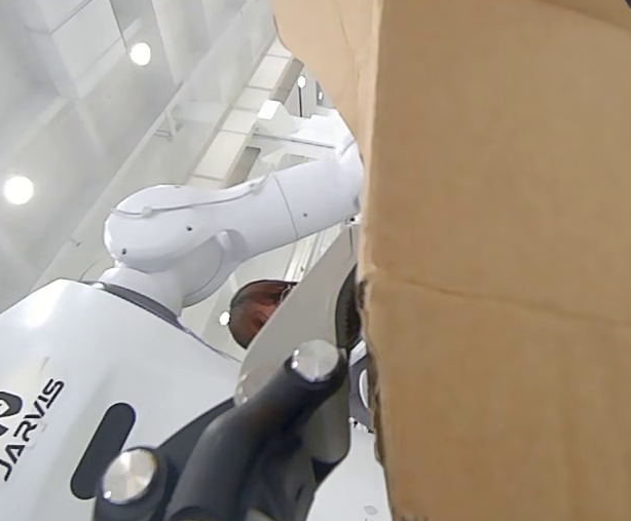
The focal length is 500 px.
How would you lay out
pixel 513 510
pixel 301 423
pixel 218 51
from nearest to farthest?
pixel 513 510
pixel 301 423
pixel 218 51

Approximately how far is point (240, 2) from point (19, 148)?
10.551 feet

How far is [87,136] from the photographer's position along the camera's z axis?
463.3cm

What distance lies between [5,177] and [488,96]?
15.996 ft

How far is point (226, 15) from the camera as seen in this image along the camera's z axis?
19.191ft

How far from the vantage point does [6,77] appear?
13.647ft

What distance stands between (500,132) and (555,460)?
0.051 meters

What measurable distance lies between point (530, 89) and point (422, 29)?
2.3cm

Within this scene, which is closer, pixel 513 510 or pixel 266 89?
pixel 513 510

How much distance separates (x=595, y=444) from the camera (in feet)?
0.195

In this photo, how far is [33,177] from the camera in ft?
14.469

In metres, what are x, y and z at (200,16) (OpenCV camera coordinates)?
(-1.289, -2.711, 5.379)

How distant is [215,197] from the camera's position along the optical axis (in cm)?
56.0

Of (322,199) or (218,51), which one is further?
(218,51)

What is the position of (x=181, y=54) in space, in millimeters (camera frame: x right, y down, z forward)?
(-1463, -2243, 5335)

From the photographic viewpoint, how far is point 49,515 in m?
0.369

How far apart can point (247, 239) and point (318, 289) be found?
1.546 feet

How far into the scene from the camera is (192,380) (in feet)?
1.488

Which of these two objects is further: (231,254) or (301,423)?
(231,254)

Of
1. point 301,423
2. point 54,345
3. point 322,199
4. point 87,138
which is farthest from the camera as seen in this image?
point 87,138

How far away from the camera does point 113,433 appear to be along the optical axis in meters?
0.404

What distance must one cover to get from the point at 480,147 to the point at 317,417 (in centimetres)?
5.2

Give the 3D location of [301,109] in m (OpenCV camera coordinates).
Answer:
(-0.201, -1.929, 6.095)
